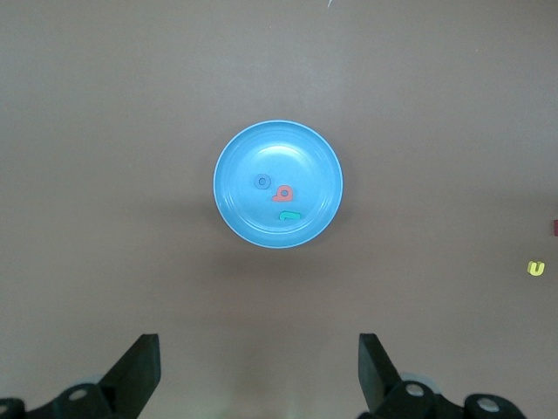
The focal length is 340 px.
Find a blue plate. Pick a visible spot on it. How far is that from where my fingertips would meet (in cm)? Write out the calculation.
Where the fingertips would meet: pixel (260, 341), depth ≈ 16.4 cm
Blue plate: pixel (277, 179), depth ≈ 53.4 cm
Ahead = object depth - fingertip depth = 53.4 - 16.4 = 37.0 cm
Right of the fingertips ≈ 0.4 cm
Down from the fingertips ≈ -11.6 cm
Straight-line distance = √(ahead² + right² + down²) = √(37.0² + 0.4² + (-11.6)²) = 38.8 cm
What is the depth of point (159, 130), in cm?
51.8
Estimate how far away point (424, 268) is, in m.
0.579
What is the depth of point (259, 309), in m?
0.588
